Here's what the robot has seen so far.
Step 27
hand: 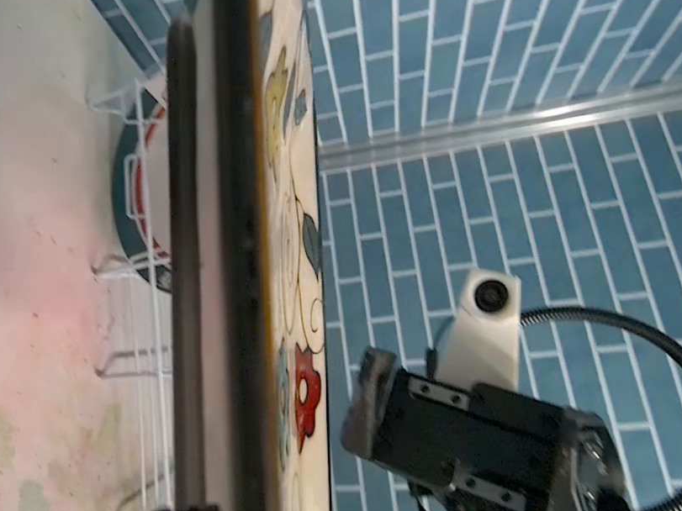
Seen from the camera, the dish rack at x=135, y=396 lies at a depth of 20.2 in.
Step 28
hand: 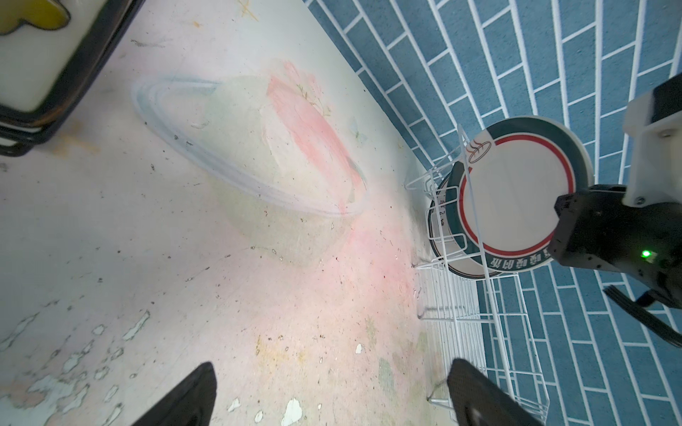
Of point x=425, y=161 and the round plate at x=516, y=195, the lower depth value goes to the round plate at x=516, y=195.
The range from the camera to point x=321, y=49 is 13.4 in.
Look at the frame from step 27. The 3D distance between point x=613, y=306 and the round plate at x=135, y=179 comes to 26.6 in.
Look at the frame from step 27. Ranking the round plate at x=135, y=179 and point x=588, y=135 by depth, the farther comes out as point x=588, y=135.
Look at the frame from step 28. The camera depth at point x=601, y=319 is 21.7 in.
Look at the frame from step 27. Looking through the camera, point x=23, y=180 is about 14.2 in away.
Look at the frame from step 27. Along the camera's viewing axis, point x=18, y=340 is 13.5 in out.
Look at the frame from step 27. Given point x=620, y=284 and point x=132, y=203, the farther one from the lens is point x=620, y=284.
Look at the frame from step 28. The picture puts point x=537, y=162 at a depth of 12.4 in.
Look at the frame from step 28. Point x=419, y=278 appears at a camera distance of 16.6 in.
